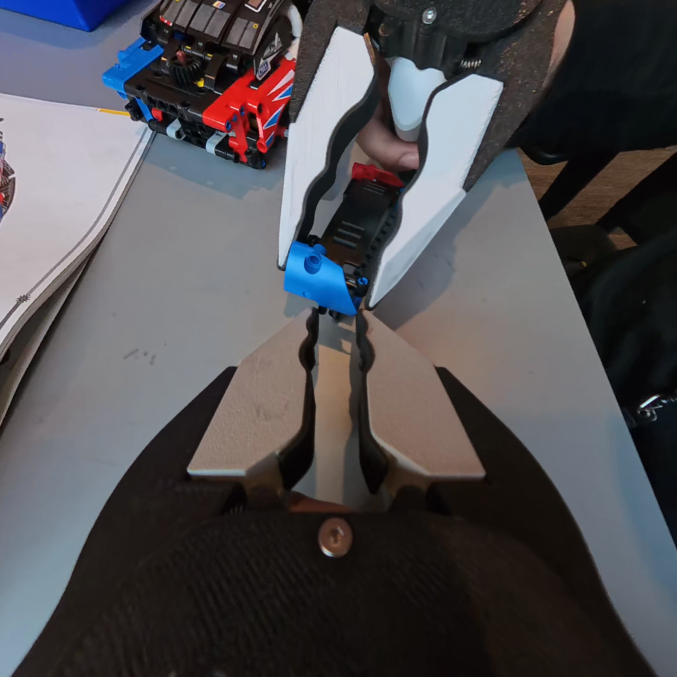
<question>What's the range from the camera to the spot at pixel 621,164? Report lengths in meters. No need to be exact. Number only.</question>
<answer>1.34</answer>
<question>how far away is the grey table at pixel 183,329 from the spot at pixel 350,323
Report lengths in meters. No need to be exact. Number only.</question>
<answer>0.10</answer>
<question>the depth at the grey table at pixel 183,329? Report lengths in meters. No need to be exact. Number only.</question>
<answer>0.17</answer>
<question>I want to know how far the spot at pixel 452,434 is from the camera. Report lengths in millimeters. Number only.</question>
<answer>72</answer>
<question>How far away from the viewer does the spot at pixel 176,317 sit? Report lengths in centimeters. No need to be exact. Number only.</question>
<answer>17</answer>
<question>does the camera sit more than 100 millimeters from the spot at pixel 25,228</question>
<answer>Yes</answer>
